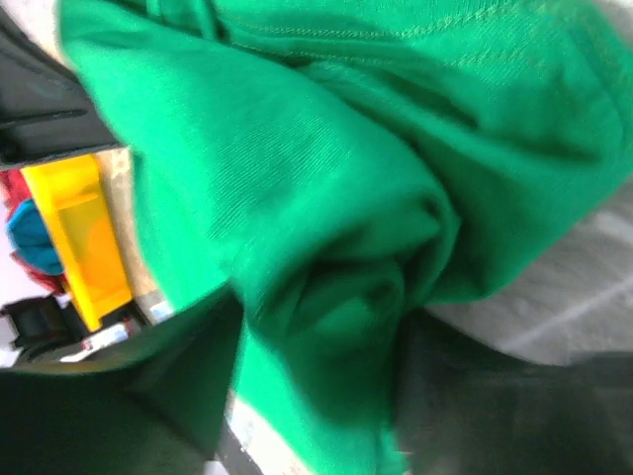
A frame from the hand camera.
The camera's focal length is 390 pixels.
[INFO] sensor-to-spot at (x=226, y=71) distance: 11.4 cm
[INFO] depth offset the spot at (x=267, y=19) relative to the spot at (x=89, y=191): -27.6 cm
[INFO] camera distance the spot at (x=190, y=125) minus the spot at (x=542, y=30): 3.0 cm
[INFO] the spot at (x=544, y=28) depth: 7.8 cm
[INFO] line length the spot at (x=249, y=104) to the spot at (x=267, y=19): 3.9 cm
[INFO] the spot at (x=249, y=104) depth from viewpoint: 10.5 cm
